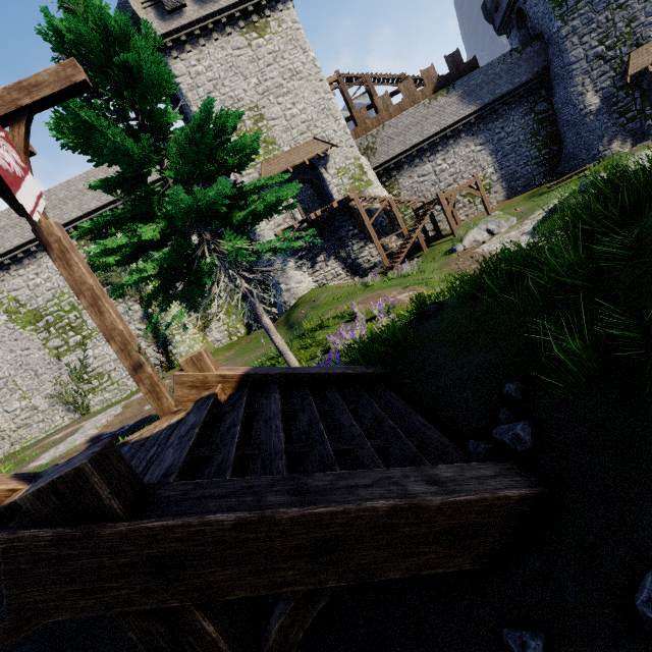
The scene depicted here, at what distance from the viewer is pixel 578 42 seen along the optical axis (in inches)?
888

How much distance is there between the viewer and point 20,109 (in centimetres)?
500

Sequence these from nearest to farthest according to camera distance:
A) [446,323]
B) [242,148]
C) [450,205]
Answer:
[446,323], [242,148], [450,205]

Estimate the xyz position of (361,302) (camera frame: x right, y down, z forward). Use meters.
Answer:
(1.53, -1.04, 14.23)

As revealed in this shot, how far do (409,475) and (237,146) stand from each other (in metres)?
7.77

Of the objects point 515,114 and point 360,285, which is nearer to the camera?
point 360,285

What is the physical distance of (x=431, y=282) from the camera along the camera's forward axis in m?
13.9

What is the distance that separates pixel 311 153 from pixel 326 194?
10.2 feet

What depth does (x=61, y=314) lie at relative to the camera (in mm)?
25344

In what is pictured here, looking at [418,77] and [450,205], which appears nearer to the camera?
[450,205]

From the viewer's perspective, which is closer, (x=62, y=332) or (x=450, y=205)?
(x=450, y=205)

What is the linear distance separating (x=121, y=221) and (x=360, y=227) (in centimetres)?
1971

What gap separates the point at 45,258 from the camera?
2470 centimetres

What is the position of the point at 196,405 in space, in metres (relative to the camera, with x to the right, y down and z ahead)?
(-1.64, 1.01, 4.12)

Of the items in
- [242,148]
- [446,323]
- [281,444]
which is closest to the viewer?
[281,444]

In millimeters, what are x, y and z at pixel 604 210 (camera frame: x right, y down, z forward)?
(3025, -1255, 3539)

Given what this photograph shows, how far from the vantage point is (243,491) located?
200 cm

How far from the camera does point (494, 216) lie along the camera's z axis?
19.1m

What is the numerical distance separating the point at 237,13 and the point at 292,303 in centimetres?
1982

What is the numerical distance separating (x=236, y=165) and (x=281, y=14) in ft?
74.6

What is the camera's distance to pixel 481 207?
2781 cm

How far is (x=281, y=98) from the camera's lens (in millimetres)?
23422

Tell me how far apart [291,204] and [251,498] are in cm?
873
